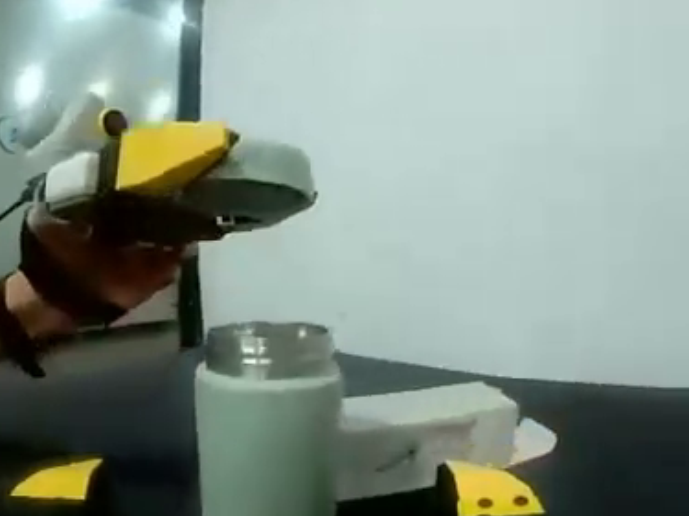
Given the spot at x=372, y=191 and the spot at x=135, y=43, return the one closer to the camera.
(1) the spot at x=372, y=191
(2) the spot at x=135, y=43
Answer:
1
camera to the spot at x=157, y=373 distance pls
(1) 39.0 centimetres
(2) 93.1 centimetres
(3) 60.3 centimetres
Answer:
3
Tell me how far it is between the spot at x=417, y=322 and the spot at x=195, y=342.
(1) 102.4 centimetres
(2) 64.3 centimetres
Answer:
2
